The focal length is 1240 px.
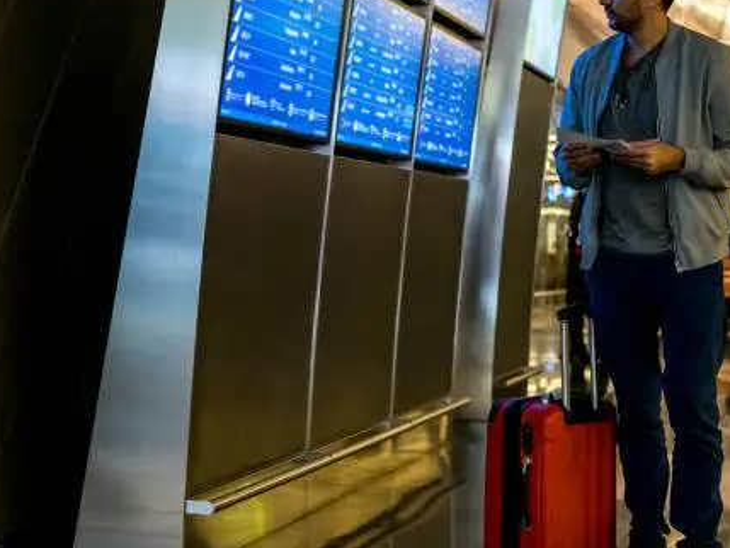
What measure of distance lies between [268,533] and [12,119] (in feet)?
6.50

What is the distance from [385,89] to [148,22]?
4.26ft

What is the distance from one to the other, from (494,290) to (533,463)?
419 cm

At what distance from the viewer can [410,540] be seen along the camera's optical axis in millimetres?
4978

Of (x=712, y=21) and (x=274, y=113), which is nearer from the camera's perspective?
(x=274, y=113)

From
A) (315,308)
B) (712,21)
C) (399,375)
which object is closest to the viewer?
(315,308)

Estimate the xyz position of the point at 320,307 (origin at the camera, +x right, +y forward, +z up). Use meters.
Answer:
(-0.20, 5.52, -0.15)

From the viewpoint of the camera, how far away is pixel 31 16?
4515mm

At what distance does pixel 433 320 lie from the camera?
7334 millimetres

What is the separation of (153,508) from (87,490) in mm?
252

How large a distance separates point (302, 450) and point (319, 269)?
791mm

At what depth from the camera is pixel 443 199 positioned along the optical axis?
7.27 metres

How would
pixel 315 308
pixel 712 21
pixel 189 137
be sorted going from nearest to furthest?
pixel 189 137, pixel 315 308, pixel 712 21

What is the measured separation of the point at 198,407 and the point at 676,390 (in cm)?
165

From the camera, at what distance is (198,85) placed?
13.8 feet

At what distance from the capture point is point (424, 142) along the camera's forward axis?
695 centimetres

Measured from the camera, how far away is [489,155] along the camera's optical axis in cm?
822

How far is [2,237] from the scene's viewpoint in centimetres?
446

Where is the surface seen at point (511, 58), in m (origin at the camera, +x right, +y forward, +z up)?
(0.97, 8.26, 1.43)

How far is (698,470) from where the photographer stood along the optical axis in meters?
4.22

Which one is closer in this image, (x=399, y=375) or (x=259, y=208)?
(x=259, y=208)

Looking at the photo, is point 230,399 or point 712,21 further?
point 712,21

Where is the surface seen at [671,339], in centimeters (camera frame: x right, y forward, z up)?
(103, 419, -22)
